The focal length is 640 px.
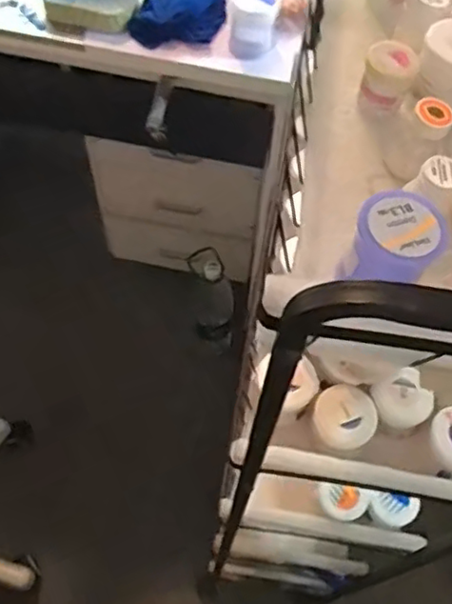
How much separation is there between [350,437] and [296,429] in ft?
0.171

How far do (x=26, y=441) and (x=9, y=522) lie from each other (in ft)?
0.536

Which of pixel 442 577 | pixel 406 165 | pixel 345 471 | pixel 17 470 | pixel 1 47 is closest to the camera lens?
pixel 406 165

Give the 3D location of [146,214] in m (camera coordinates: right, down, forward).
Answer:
(-0.179, -0.199, 1.440)

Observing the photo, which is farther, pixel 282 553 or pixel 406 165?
pixel 282 553

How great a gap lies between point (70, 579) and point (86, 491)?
0.171 meters

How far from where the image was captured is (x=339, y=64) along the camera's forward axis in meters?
0.435

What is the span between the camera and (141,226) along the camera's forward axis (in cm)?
146.2

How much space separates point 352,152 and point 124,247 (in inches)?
46.30

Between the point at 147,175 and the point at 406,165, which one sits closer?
the point at 406,165

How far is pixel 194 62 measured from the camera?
2.804 feet

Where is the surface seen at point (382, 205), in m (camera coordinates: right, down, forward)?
(0.078, -0.048, 0.309)

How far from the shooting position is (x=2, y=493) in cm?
142.9

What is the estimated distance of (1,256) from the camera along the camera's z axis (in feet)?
5.809

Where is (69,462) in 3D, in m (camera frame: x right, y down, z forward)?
(-0.335, 0.341, 1.453)

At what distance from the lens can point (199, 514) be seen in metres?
1.448

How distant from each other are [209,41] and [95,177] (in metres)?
0.586

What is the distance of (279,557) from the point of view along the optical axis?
3.281ft

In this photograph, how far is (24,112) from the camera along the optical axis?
41.98 inches

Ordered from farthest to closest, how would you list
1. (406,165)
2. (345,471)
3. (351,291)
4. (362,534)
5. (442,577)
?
(442,577) → (362,534) → (345,471) → (406,165) → (351,291)

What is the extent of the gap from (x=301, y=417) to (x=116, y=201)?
3.185 feet

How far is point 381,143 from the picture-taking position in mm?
385

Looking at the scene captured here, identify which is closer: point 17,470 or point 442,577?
point 442,577
